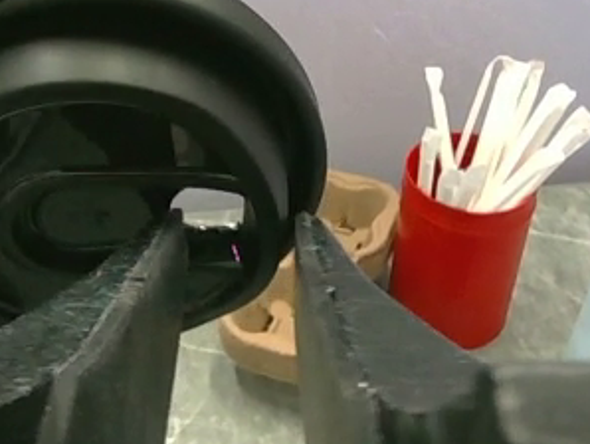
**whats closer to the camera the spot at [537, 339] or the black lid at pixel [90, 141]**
black lid at pixel [90, 141]

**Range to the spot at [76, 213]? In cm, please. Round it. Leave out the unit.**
14

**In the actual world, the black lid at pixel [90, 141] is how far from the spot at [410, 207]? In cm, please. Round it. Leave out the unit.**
51

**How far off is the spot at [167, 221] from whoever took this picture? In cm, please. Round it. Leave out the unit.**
14

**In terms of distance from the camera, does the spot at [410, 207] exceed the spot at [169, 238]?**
Yes

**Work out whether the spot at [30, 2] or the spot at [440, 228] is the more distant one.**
spot at [440, 228]

